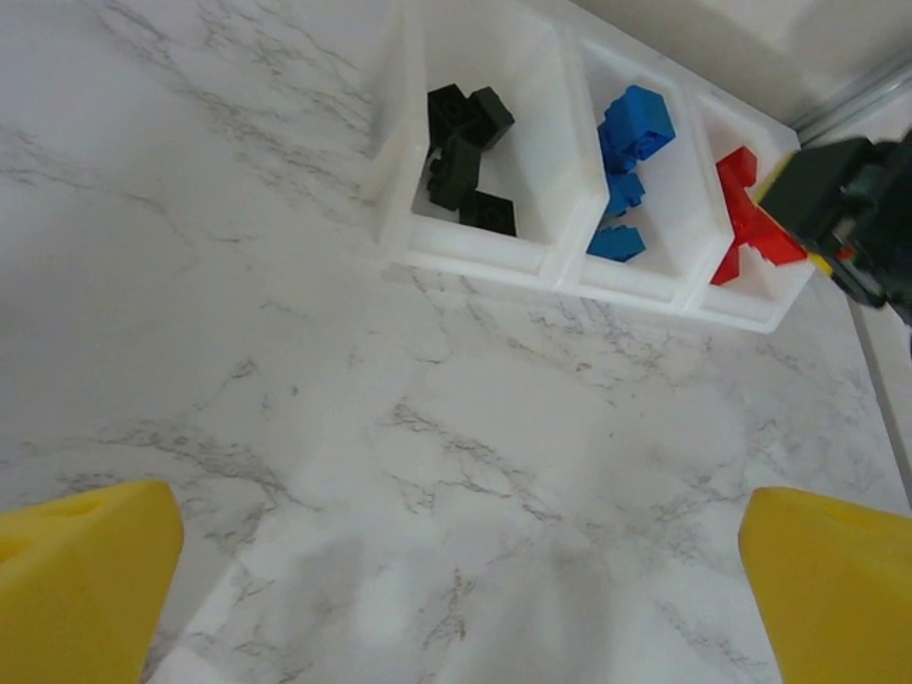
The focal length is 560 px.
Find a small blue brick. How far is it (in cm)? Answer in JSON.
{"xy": [637, 120], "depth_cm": 40.0}
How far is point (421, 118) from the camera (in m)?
0.28
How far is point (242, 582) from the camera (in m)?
0.24
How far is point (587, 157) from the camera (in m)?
0.34
